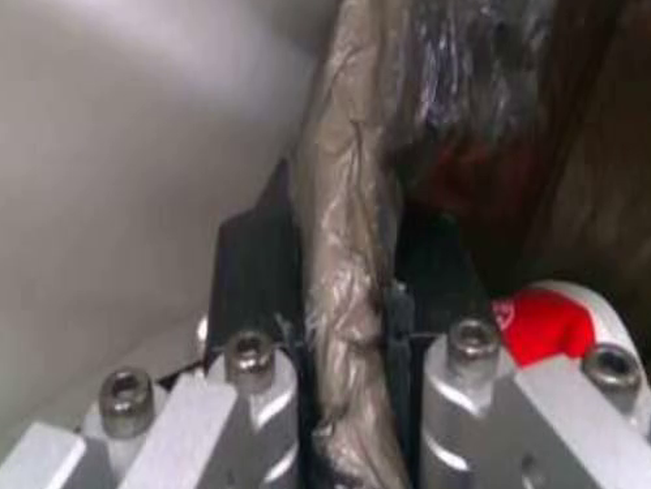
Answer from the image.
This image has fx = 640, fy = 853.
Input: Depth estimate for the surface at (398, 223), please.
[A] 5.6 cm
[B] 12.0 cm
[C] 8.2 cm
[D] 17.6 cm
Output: B
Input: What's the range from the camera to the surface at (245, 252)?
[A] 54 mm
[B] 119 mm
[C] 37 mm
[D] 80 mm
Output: B
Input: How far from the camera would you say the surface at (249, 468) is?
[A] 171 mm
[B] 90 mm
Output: B
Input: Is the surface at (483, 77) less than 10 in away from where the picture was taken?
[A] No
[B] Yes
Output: B
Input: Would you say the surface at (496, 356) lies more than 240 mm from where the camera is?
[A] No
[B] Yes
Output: A
